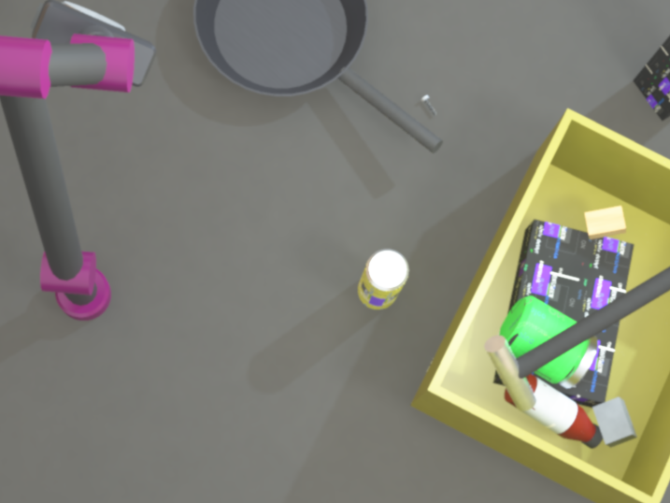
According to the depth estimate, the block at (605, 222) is 1.60 m from the camera.
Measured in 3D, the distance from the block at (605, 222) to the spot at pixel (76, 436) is 0.74 m.
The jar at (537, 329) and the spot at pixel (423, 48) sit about 0.47 m from each other.
